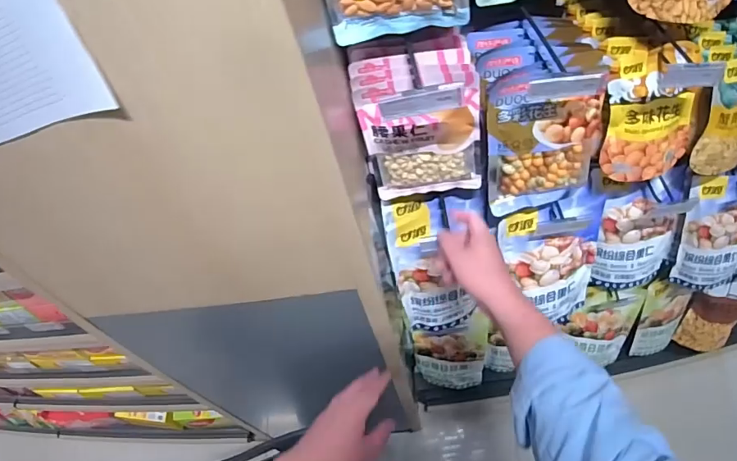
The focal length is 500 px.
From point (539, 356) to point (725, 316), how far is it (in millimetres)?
1079

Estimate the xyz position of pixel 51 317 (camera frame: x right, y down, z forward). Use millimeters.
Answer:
(-608, 170, 818)

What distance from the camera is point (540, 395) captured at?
46.1 cm

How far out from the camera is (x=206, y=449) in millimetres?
1449

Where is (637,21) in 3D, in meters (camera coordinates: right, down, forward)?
(0.410, -0.309, 0.627)

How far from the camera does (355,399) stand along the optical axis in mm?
571

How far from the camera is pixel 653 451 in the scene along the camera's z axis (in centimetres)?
37.1

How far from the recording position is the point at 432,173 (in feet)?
2.521

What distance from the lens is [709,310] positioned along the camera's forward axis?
115.7 cm

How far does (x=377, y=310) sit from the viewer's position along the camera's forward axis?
70.3cm

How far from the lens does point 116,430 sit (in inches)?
56.02

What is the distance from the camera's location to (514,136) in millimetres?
663

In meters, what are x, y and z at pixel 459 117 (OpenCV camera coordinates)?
(0.128, -0.156, 0.680)

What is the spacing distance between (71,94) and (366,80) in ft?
1.284
